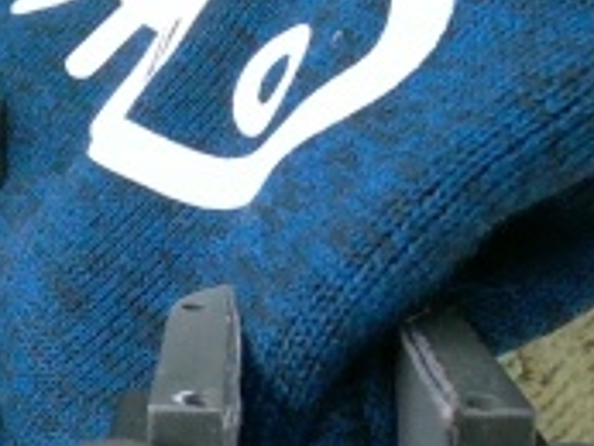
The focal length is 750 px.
straight-line distance the point at 218,138 to the point at 32,217 (mm):
63
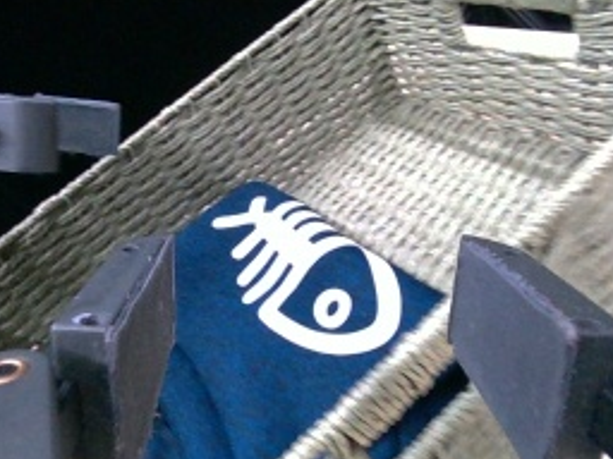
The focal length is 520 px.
straight-line distance the point at 202,190 to the point at 477,338 (mm):
302
